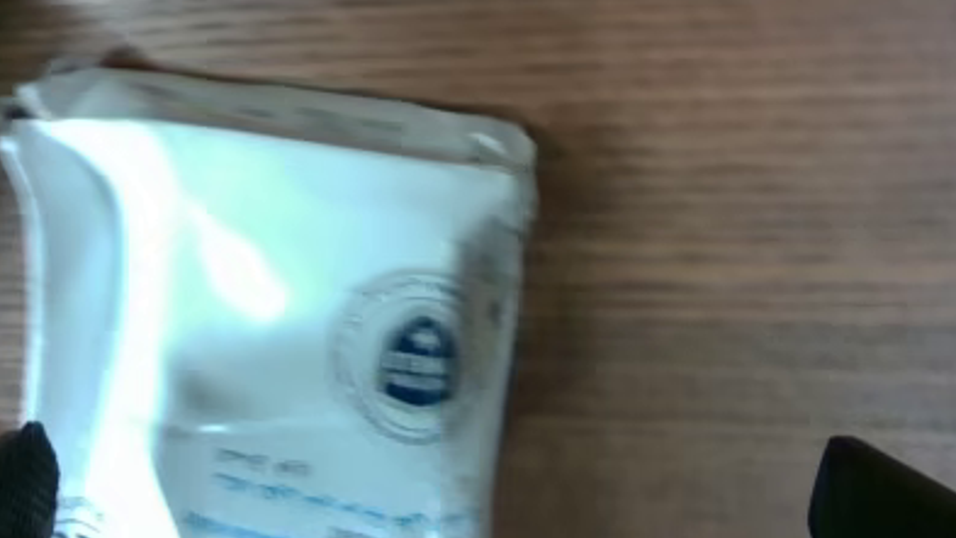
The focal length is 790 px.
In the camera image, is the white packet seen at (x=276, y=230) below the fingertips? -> No.
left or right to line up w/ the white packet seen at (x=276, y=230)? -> It's left for the white packet seen at (x=276, y=230).
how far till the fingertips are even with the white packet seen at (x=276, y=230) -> Approx. 1.9 cm.
